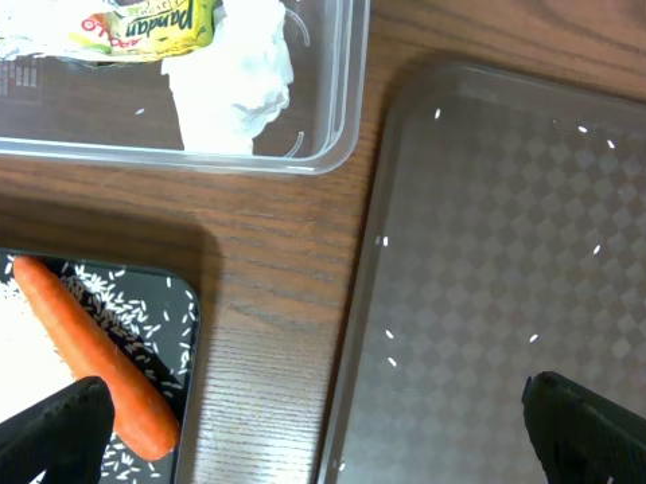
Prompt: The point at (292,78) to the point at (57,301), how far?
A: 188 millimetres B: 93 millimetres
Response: A

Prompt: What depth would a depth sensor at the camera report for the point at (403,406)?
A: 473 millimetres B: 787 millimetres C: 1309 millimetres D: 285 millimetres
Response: D

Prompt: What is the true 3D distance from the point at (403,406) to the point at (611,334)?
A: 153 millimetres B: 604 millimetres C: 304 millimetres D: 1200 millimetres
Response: A

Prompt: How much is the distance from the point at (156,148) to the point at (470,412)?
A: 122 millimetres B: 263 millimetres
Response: B

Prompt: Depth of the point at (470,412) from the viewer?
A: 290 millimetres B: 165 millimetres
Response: A

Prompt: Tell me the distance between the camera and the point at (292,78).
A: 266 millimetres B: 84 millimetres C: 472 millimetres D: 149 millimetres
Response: A

